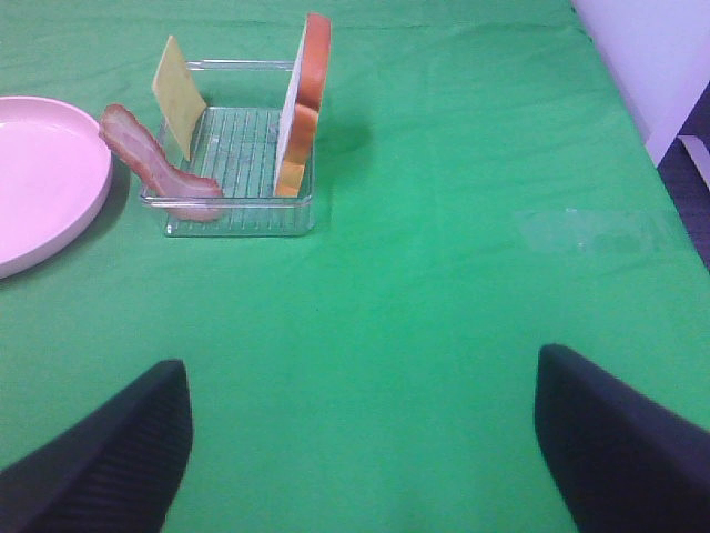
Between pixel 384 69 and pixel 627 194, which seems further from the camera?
pixel 384 69

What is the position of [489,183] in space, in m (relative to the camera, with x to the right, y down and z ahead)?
(0.124, -0.058, 0.512)

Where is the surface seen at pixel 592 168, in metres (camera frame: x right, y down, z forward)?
(0.226, -0.074, 0.531)

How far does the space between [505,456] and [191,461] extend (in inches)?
7.75

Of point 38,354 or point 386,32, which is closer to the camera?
point 38,354

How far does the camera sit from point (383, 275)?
44.2 centimetres

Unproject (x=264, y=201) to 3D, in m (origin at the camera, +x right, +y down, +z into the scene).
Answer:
(-0.073, -0.036, 0.445)

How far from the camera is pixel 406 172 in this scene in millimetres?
518

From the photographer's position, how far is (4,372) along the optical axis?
38.0cm

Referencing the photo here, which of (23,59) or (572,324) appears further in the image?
(23,59)

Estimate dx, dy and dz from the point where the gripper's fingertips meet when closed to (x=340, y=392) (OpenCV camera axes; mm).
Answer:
(-11, 68, 258)

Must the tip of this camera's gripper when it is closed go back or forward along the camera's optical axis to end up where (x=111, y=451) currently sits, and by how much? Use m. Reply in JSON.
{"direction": "back", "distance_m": 0.035}

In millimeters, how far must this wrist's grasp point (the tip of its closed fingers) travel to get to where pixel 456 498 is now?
256

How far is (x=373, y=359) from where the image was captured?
39.4cm

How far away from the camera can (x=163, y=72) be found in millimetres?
476

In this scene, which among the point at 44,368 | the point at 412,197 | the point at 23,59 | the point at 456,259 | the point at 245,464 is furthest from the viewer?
the point at 23,59

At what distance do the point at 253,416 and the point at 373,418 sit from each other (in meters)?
0.079

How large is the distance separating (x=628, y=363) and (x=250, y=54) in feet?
1.609

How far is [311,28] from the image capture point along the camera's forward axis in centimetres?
41.5

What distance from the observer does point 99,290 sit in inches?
16.69

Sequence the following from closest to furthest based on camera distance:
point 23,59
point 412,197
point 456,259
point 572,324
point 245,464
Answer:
point 245,464
point 572,324
point 456,259
point 412,197
point 23,59

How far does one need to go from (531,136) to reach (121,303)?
409 mm

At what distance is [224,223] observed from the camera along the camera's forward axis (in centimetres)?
46.3

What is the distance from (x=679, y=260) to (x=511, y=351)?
0.582 ft

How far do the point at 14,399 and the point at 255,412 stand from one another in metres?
0.158

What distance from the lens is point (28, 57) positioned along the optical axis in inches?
23.95

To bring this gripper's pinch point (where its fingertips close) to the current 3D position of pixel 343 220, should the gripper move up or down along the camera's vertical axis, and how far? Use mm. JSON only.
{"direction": "up", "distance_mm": 54}
